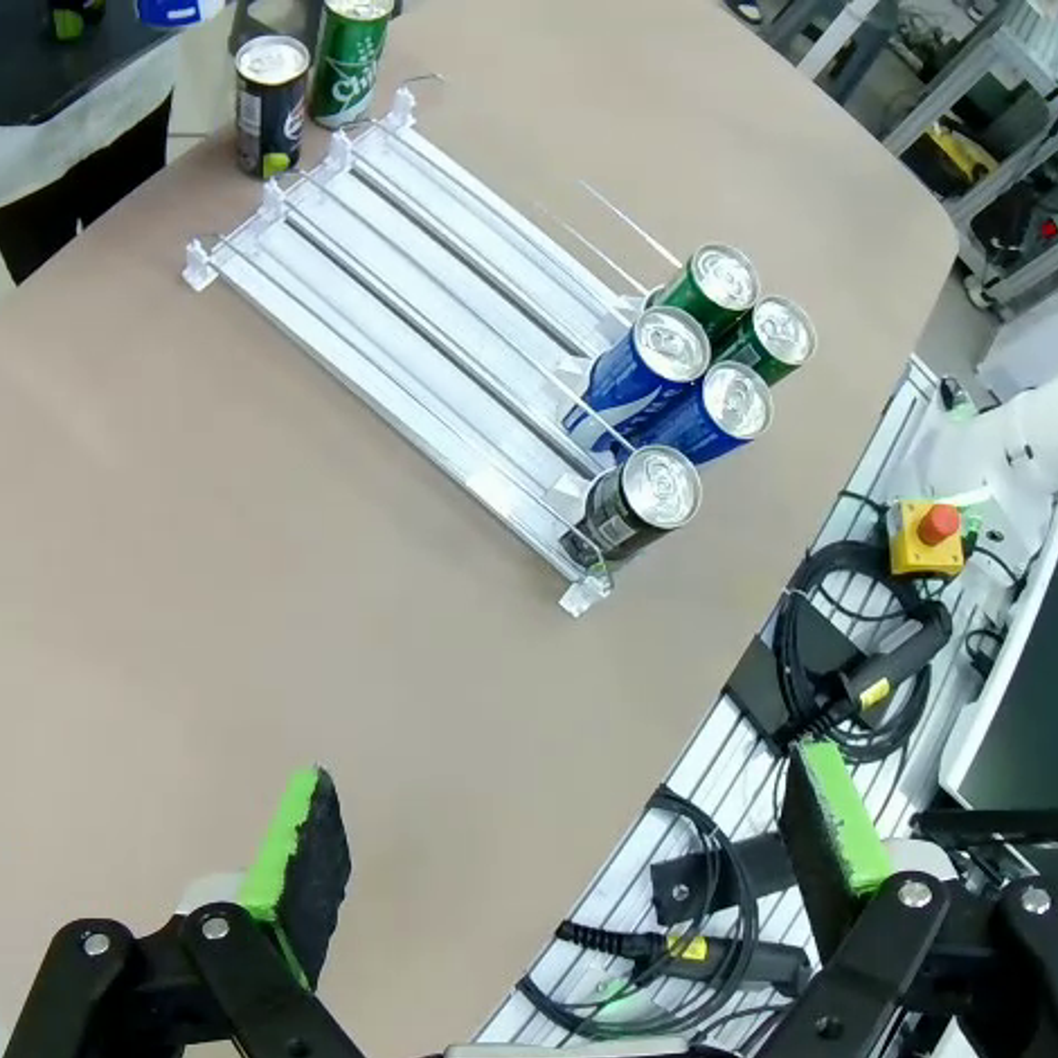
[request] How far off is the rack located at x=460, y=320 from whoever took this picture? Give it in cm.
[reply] ~59.3 cm
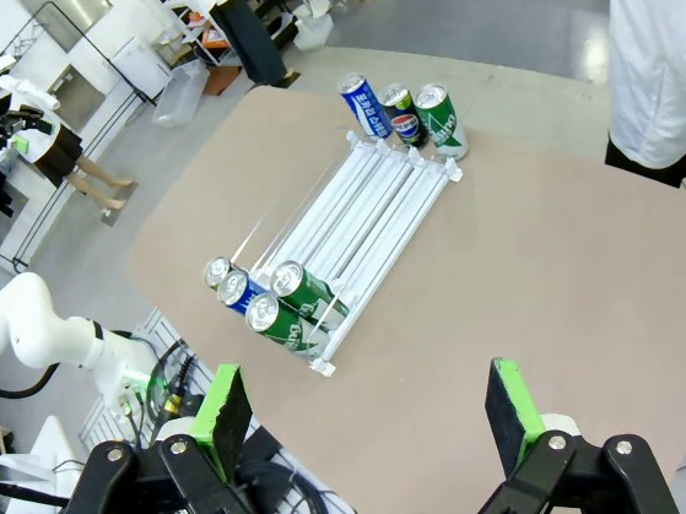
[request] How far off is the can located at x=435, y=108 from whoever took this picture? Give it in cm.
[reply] ~63.0 cm
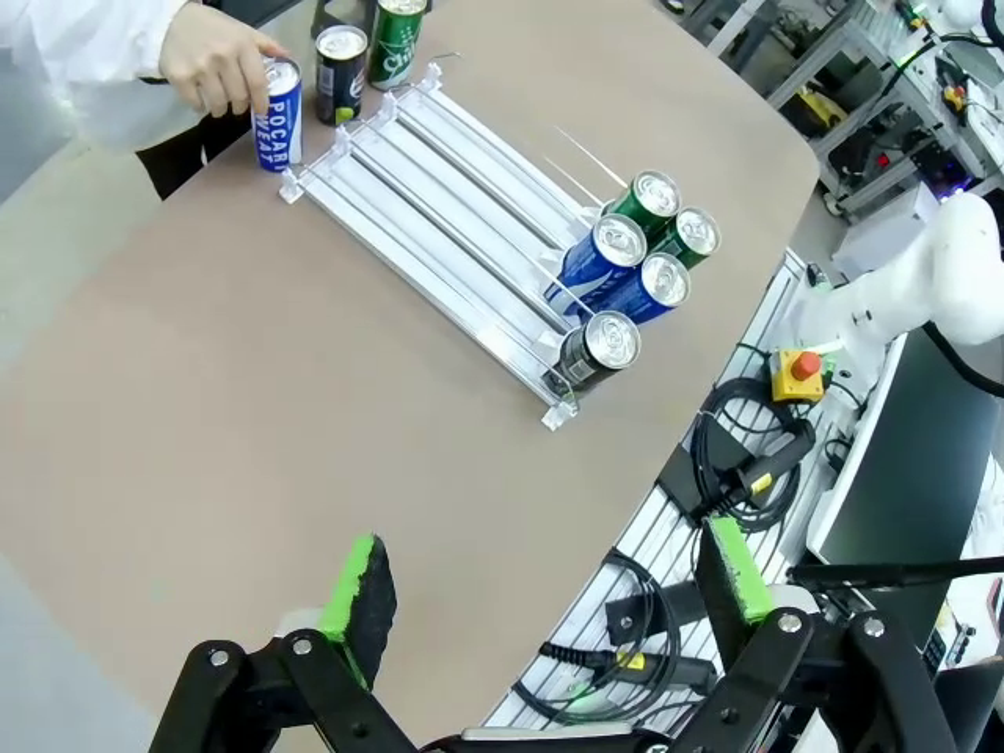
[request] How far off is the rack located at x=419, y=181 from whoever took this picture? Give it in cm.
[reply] ~58.9 cm
